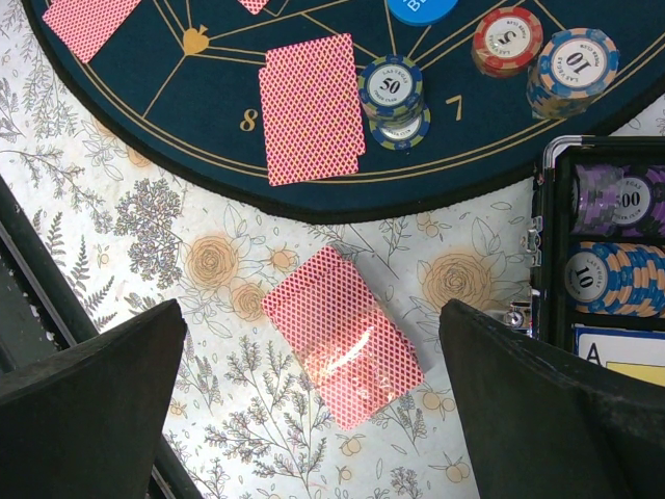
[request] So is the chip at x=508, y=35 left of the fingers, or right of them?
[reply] Right, judging by the image.
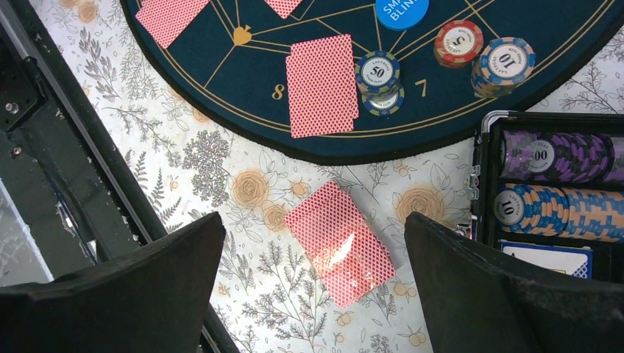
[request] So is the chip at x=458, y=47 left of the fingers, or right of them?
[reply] Right, judging by the image.
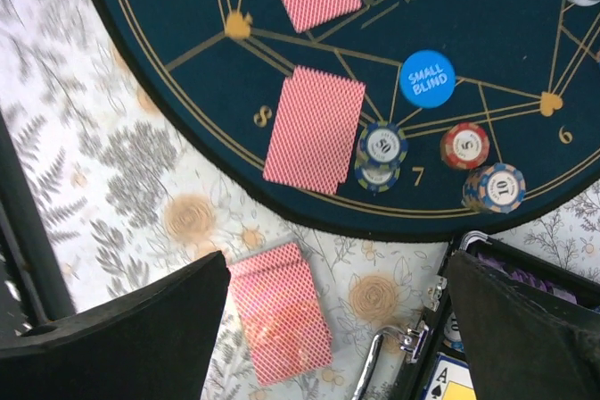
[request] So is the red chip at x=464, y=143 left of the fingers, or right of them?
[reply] Right, judging by the image.
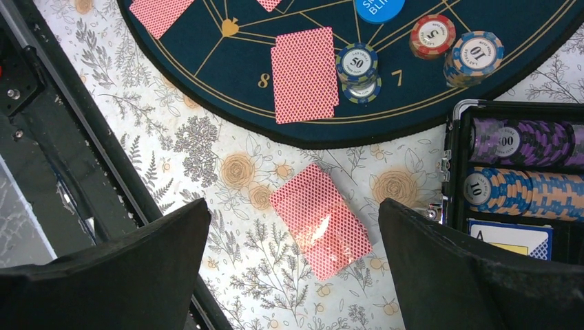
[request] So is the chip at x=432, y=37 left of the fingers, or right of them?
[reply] Right, judging by the image.
